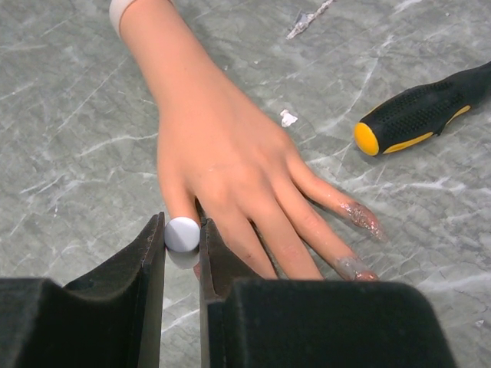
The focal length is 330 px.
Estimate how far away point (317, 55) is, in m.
0.23
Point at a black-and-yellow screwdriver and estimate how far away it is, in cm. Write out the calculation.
Pixel: (413, 116)
Edge pixels: (431, 83), (447, 123)
Apparent span = √((447 - 431)² + (123 - 83)²) = 43 px
Real span ≈ 2.4 cm
Depth = focal length · real span / apparent span = 330 · 2.4 / 43 = 18.4 cm
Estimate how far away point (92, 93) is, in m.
0.28
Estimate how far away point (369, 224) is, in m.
0.18
